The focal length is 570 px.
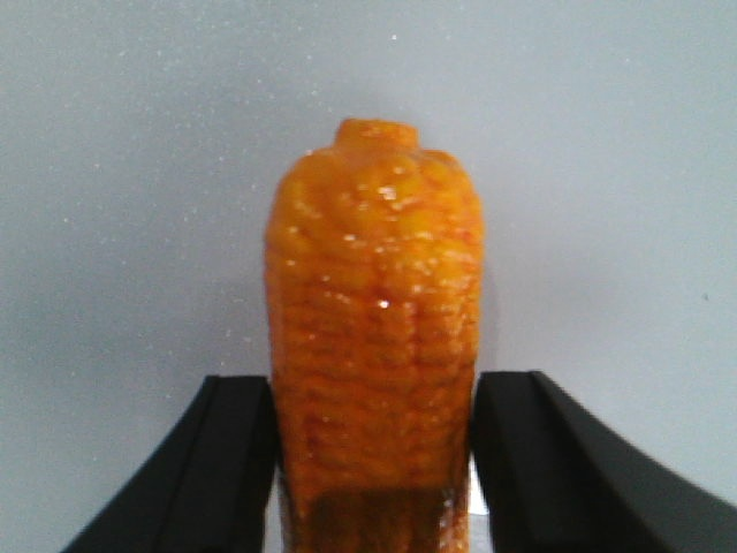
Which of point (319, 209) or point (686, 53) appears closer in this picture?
point (319, 209)

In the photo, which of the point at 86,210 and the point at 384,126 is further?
the point at 86,210

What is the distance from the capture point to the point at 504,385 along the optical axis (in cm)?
10.6

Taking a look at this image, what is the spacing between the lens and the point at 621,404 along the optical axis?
0.489 ft

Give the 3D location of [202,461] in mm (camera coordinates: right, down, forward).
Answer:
(-24, 30, 86)

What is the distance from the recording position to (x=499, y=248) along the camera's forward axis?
0.477ft

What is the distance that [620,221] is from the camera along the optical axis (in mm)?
146

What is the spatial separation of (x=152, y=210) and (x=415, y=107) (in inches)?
2.78

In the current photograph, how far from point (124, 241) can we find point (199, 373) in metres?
0.038

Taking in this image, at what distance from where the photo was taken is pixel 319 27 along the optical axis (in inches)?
5.55

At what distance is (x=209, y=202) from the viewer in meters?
0.143

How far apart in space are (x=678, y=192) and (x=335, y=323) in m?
0.101

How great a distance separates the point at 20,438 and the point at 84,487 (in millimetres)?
20

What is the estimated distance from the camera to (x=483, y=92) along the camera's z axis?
14.3 cm

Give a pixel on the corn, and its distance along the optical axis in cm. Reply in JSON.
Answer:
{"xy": [374, 312], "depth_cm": 9.9}

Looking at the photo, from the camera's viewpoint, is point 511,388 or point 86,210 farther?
point 86,210

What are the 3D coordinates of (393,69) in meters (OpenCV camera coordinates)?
(0.007, -0.048, 0.142)

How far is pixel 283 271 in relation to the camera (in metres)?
0.101
